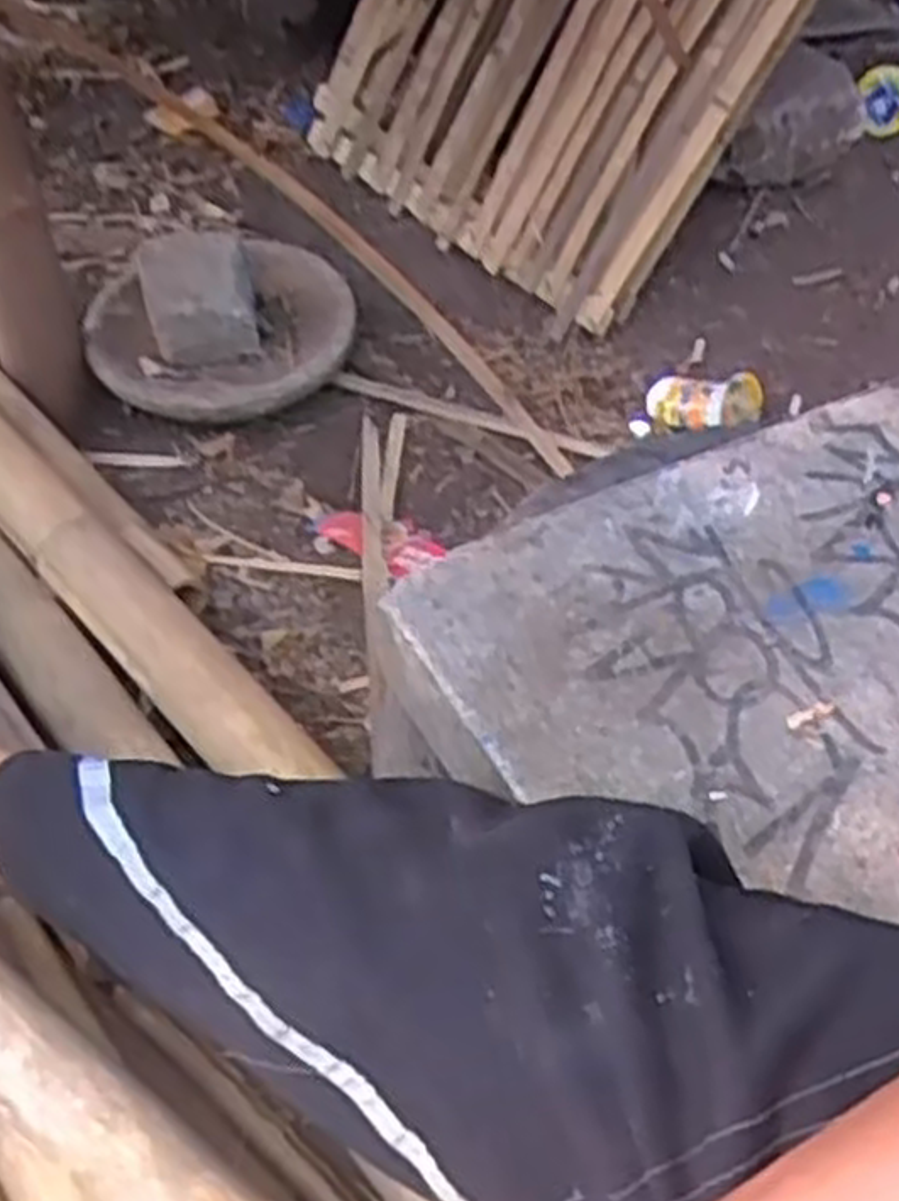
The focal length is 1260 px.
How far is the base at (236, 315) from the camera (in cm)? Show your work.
Opposite edges: (83, 327), (357, 327)
True size ≈ 26.1 cm
Size in the image = 357 - 83 = 274 px
Distance = focal length × true size / size in the image = 1260 × 26.1 / 274 = 120.0 cm
